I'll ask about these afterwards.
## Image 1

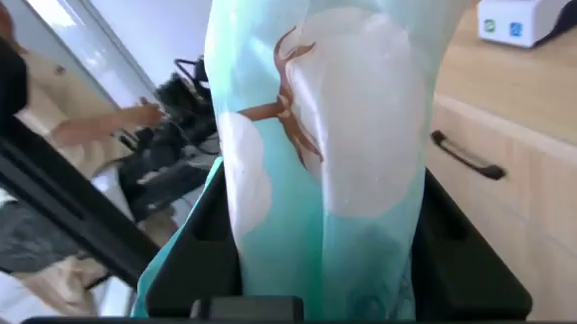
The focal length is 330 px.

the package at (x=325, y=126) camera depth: 70 millimetres.
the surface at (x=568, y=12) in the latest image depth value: 380 millimetres.
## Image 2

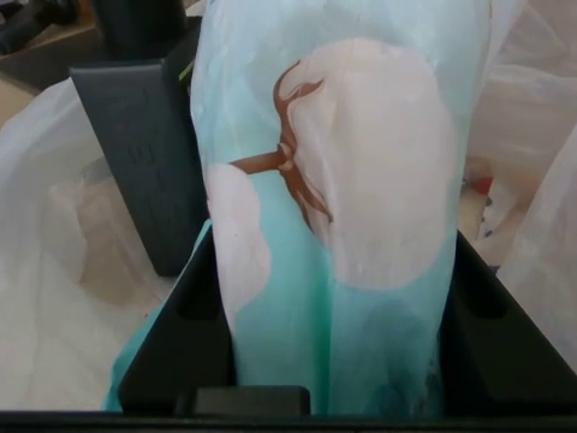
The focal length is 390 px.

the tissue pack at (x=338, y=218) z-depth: 69 millimetres.
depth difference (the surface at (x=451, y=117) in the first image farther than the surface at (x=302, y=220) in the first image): 353 millimetres.
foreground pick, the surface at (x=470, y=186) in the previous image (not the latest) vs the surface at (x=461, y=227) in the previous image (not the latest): The surface at (x=461, y=227) in the previous image (not the latest).
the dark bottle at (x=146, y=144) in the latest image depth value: 133 millimetres.
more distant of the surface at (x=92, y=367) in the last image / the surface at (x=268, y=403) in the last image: The surface at (x=92, y=367) in the last image.
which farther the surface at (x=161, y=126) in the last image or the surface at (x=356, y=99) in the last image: The surface at (x=161, y=126) in the last image.
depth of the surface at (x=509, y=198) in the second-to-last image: 410 millimetres.
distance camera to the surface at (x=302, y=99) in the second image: 71 millimetres.
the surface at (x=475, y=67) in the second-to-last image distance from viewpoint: 431 millimetres.
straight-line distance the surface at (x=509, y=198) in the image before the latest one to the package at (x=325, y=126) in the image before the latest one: 441 millimetres.
